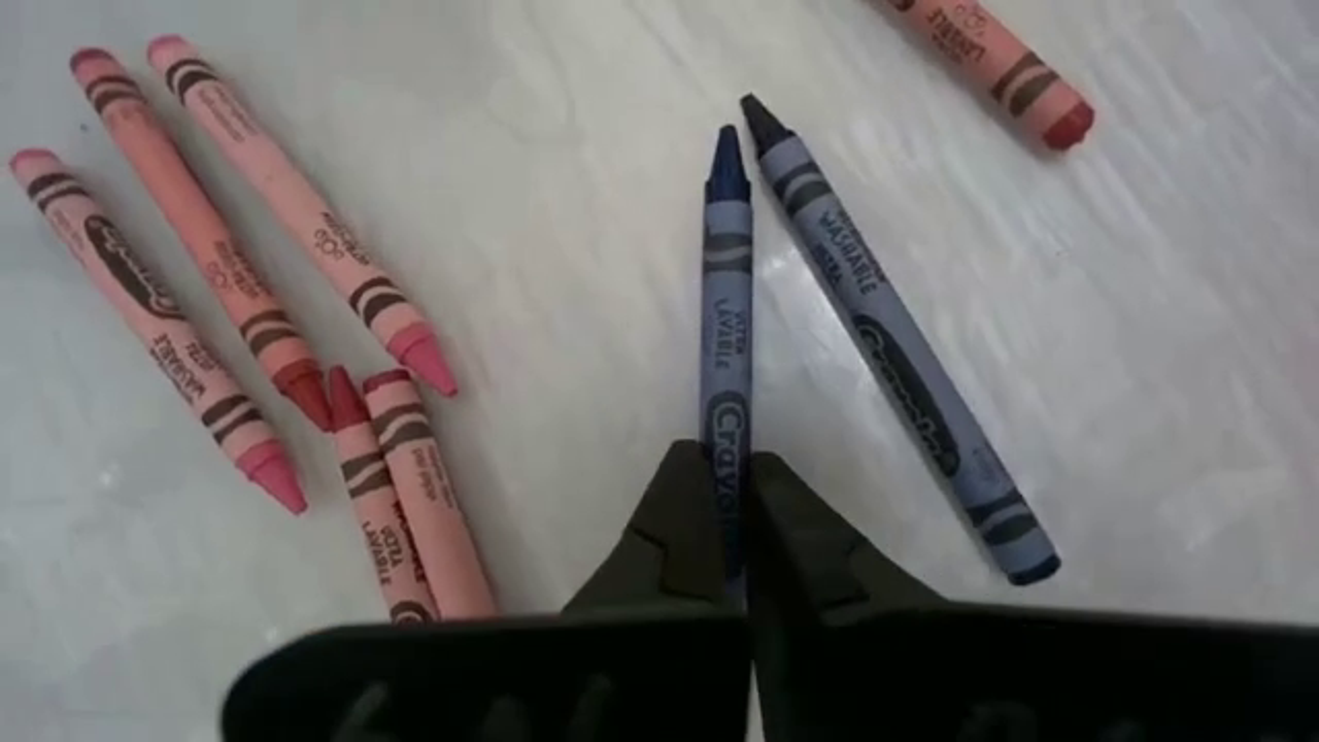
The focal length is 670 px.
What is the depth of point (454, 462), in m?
0.107
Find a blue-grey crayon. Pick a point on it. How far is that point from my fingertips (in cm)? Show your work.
Where the fingertips would meet: at (730, 488), depth ~ 10.9 cm
Blue-grey crayon: at (891, 351), depth ~ 9.9 cm
Forward = object depth - fingertip depth = 9.9 - 10.9 = -1.0 cm
Right of the fingertips ~ 2.3 cm
Down from the fingertips ~ -2.2 cm
Straight-line distance = sqrt(forward**2 + right**2 + down**2) = sqrt((-1.0)**2 + 2.3**2 + (-2.2)**2) = 3.3 cm
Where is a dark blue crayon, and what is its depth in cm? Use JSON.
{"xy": [722, 291], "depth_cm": 9.9}
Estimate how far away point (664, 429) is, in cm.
10.4
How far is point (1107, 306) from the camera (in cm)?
9.8
